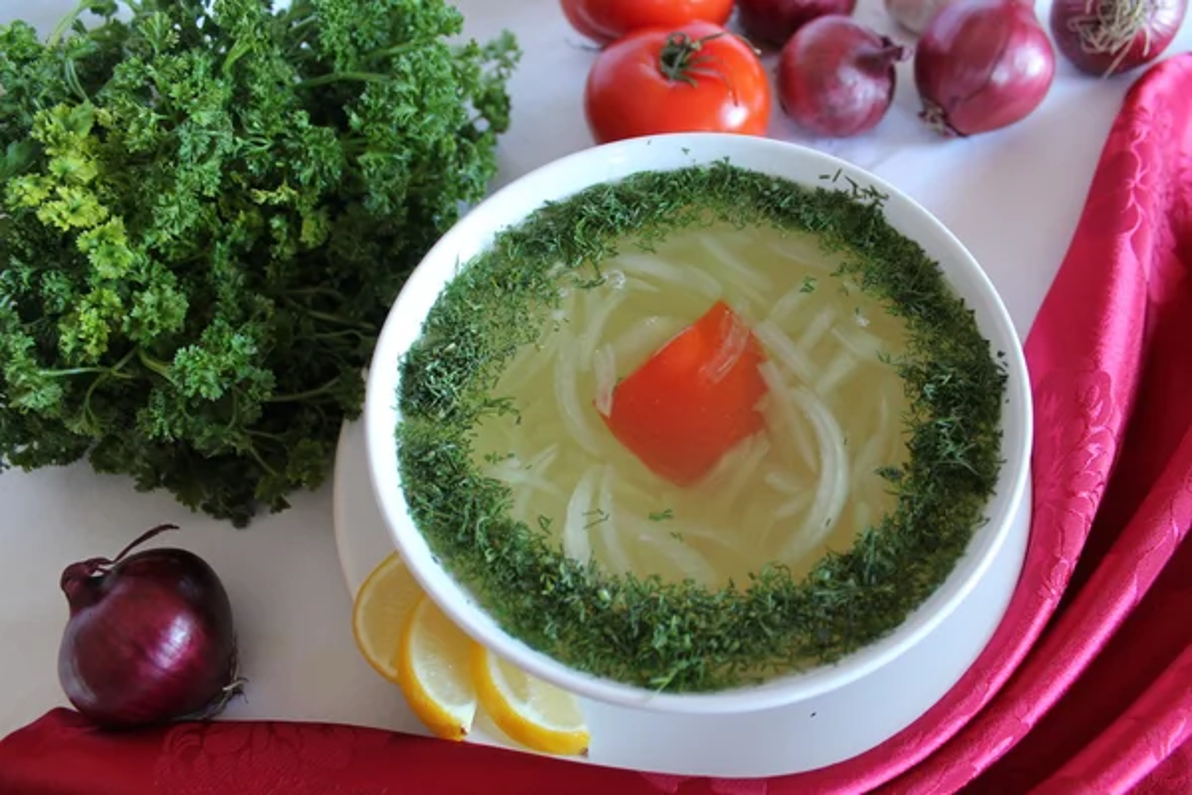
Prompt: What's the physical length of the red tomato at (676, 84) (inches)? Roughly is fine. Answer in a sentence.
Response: The estimated length of the red tomato at (676, 84) is 3 inches.

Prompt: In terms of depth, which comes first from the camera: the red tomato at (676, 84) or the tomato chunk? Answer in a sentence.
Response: Of the red tomato at (676, 84) and the tomato chunk, nearest the camera position is the tomato chunk.

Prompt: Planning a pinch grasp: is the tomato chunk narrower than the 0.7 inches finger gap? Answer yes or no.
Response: no

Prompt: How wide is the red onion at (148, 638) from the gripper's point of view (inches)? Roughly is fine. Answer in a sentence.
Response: Measured across, the red onion at (148, 638) comes to 2 inches.

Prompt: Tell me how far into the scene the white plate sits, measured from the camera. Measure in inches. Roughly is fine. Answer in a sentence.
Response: The white plate is at a depth of 18 inches.

